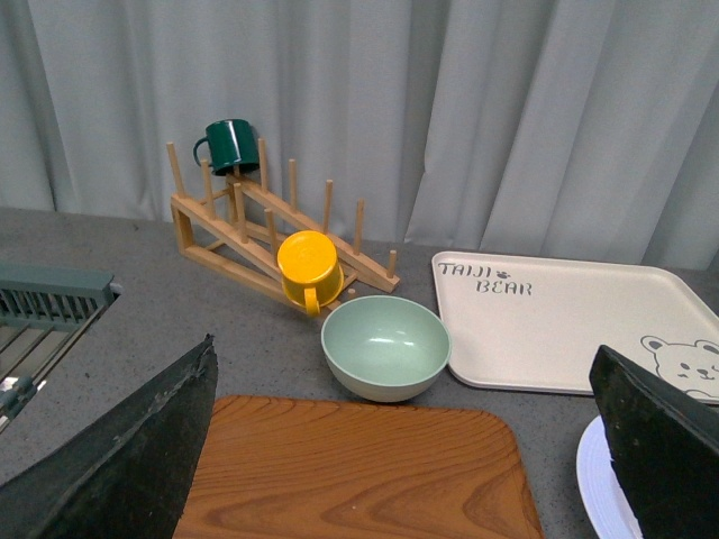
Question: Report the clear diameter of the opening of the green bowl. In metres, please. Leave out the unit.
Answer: 0.13

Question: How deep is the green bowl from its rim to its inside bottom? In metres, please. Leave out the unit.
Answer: 0.05

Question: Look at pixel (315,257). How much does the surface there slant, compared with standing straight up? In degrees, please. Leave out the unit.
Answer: 52

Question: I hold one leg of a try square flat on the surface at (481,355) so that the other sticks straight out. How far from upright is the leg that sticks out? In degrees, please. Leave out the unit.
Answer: 2

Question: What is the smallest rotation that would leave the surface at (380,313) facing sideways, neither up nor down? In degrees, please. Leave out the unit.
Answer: 25

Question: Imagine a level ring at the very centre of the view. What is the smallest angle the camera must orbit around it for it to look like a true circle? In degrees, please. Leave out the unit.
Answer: 58

